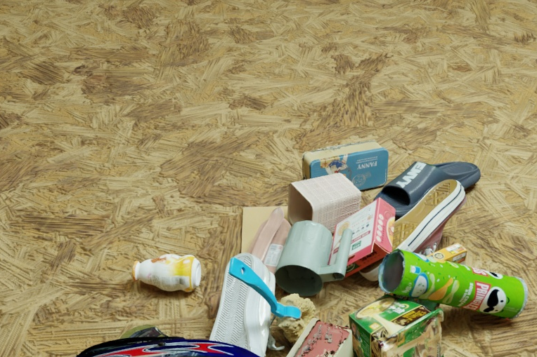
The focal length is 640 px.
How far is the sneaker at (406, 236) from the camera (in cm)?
113.3
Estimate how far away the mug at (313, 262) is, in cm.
108.1
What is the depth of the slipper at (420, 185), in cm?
127.0
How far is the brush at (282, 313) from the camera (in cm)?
92.8
